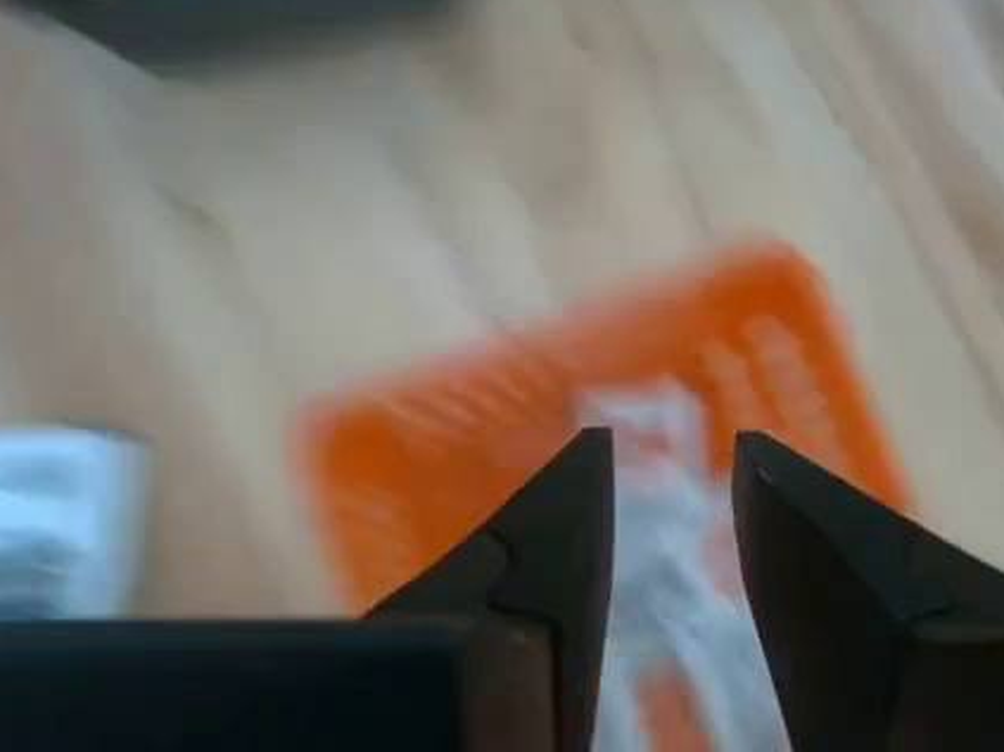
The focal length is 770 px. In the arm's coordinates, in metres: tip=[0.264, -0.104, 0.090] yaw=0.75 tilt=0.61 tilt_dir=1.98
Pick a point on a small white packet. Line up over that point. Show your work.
Small white packet: pixel (1, 506)
Where the gripper would land: (556, 475)
Error right in the picture ≈ -0.128 m
Error up in the picture ≈ -0.008 m
Picture right, in the arm's axes = (cos(yaw), sin(yaw)) = (cos(0.75), sin(0.75)) = (0.732, 0.682)
Picture up, in the arm's axes = (-sin(yaw), cos(yaw)) = (-0.682, 0.732)
Move = error right × picture right + error up × picture up = -0.128 × (0.732, 0.682) + (-0.008) × (-0.682, 0.732) = (-0.088, -0.093) m
Goal = tip + move = (0.264, -0.104) + (-0.088, -0.093) = (0.176, -0.197) m
Length of the move = √((-0.088)² + (-0.093)²) = 0.128 m
Lined up before moving (within 0.02 m)? 0.128 ≥ 0.02, so no
